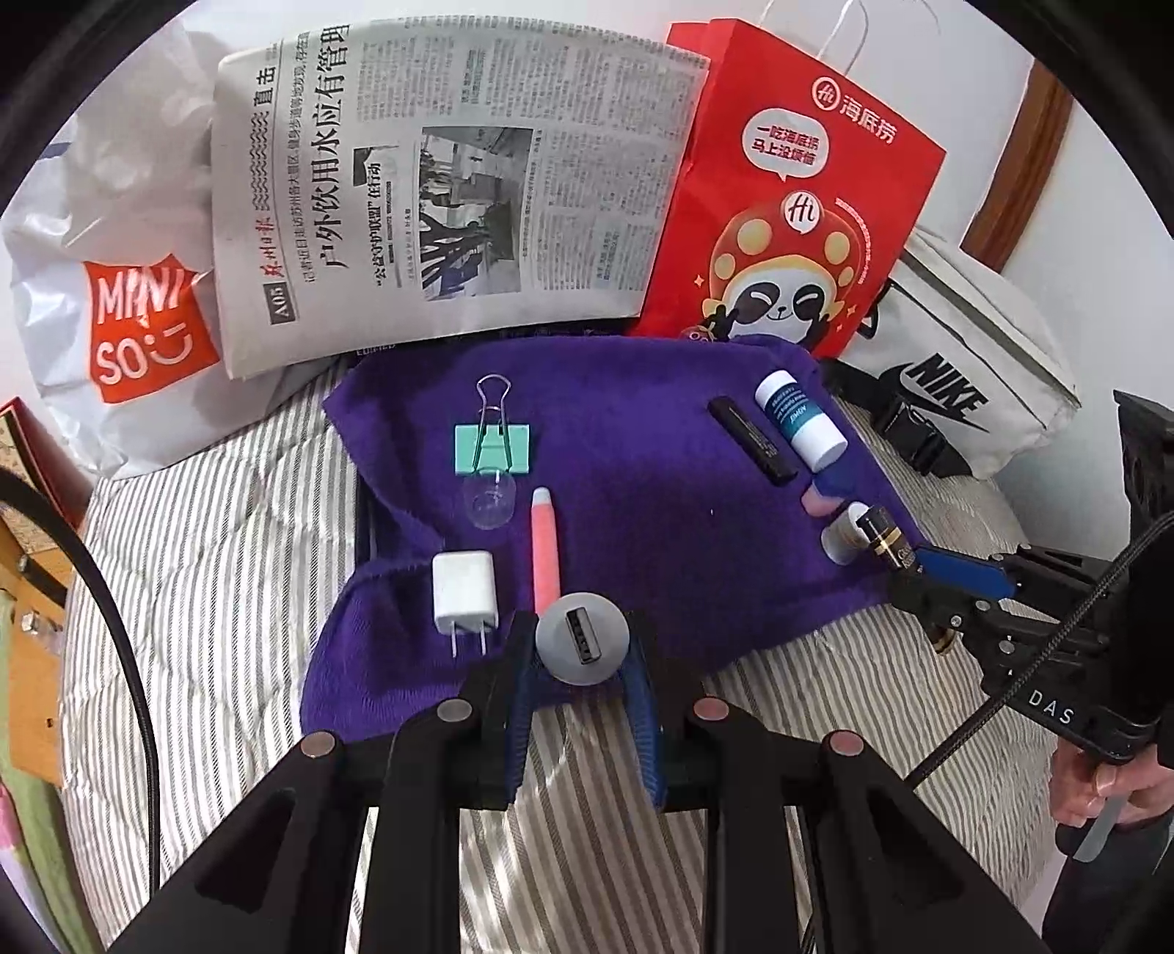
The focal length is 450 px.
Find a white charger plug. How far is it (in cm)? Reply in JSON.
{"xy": [464, 588], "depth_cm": 18.3}
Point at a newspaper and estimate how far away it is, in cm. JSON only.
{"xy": [454, 184], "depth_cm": 19.1}
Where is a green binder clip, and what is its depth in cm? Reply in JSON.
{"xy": [491, 448], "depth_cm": 24.4}
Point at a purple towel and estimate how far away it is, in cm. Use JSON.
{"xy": [646, 500], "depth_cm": 25.8}
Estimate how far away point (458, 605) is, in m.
0.178
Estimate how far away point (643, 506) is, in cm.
25.5
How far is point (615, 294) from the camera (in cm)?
28.1
